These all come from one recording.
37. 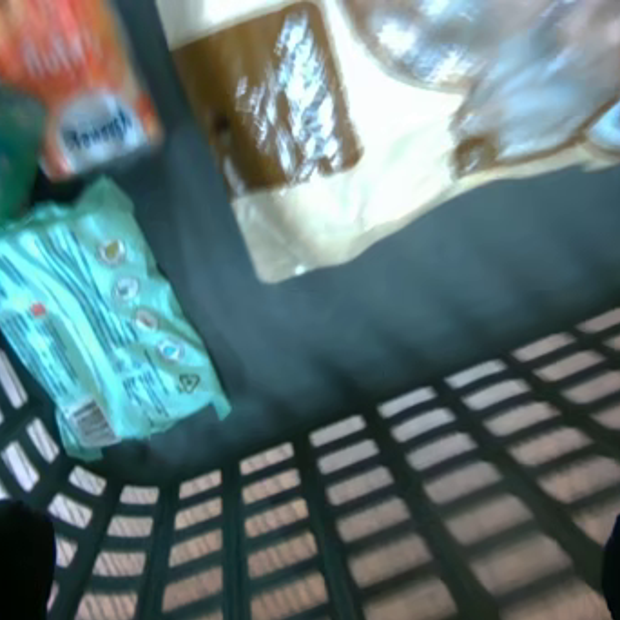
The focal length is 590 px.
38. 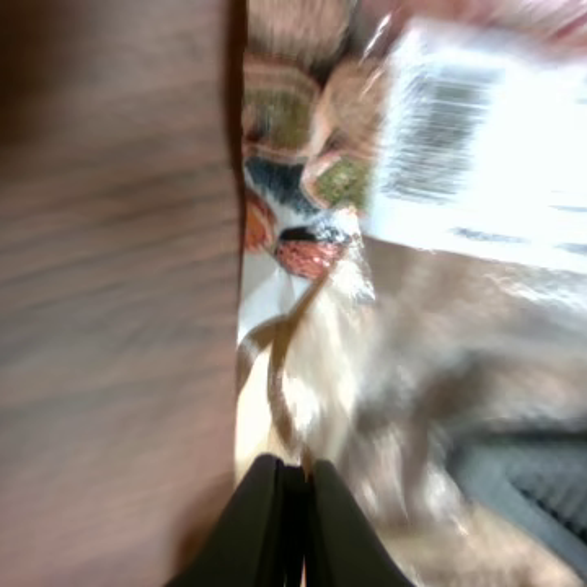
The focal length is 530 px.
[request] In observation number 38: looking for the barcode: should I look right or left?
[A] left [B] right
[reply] [B] right
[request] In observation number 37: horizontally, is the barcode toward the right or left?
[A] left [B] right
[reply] [A] left
